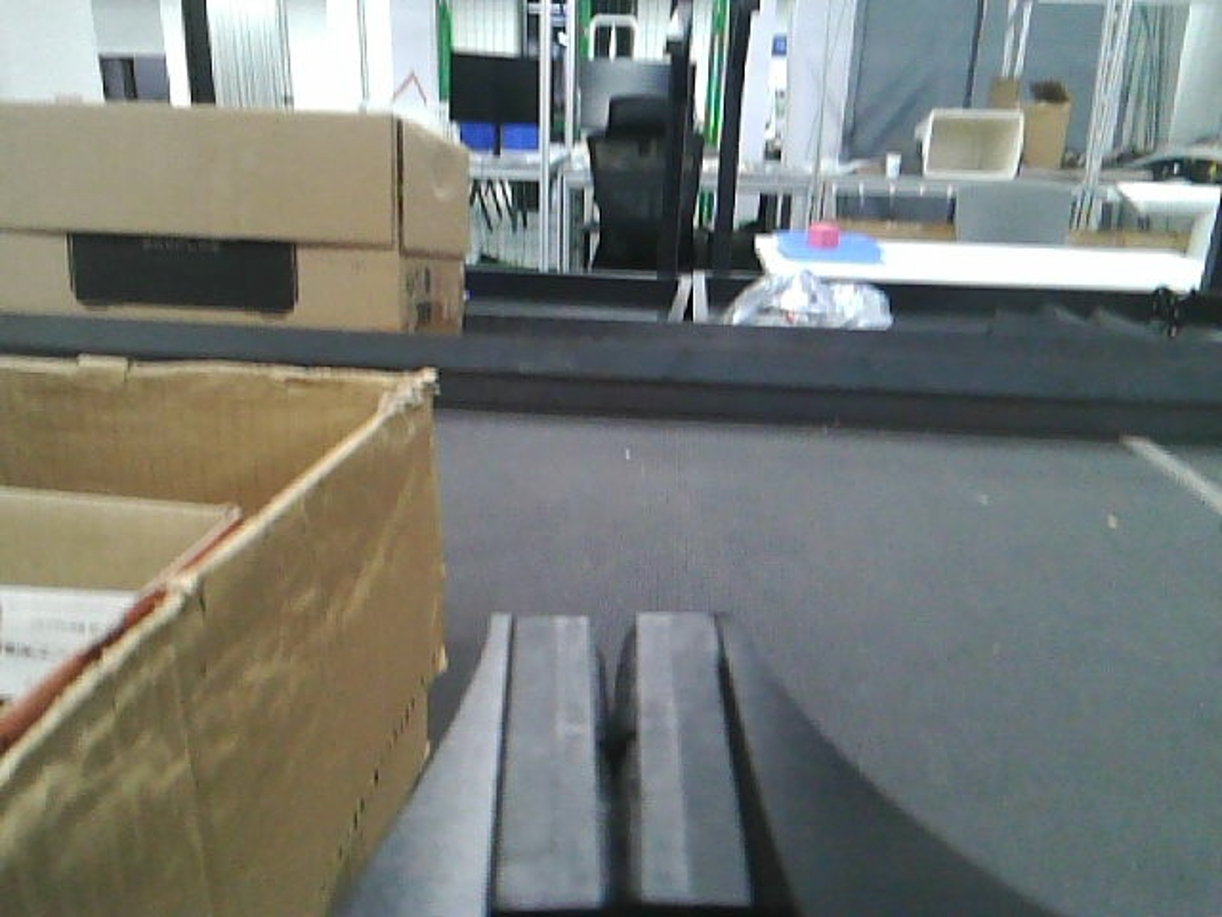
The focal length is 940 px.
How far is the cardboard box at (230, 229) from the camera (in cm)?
94.0
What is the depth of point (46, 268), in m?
0.990
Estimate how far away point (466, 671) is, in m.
0.539
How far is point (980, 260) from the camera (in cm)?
212.8
